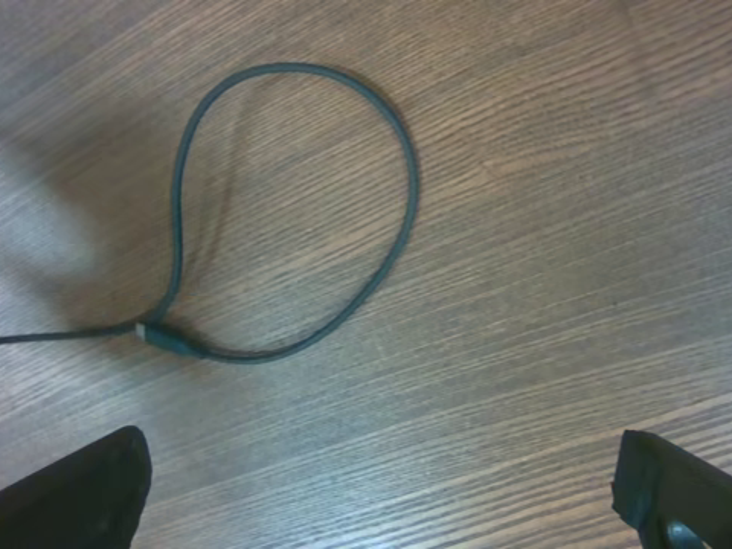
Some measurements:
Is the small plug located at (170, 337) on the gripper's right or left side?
left

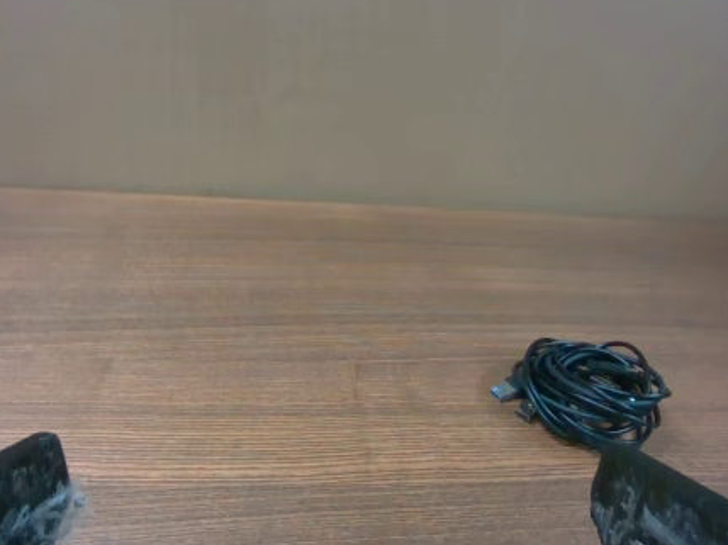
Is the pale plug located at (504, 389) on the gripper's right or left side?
right

